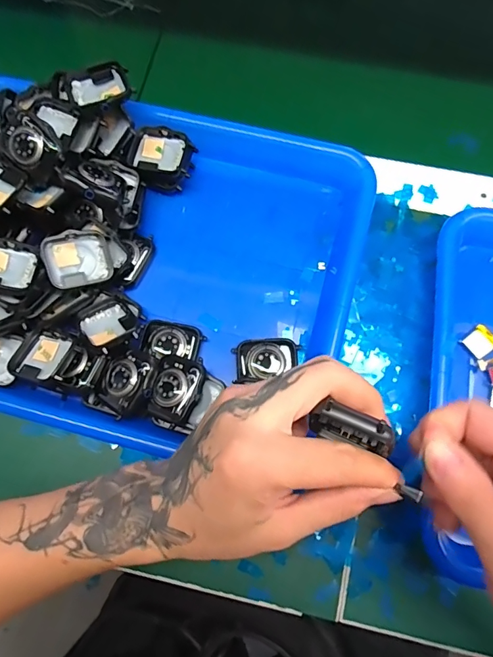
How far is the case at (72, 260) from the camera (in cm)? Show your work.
Opposite edges: (42, 260), (112, 260)
Real size ≈ 4.9 cm
Size in pixels = 112 − 42 = 70 px
Focal length ≈ 420 px
Distance from the camera = focal length × real size ÷ size in pixels = 420 × 4.9 ÷ 70 = 29.4 cm
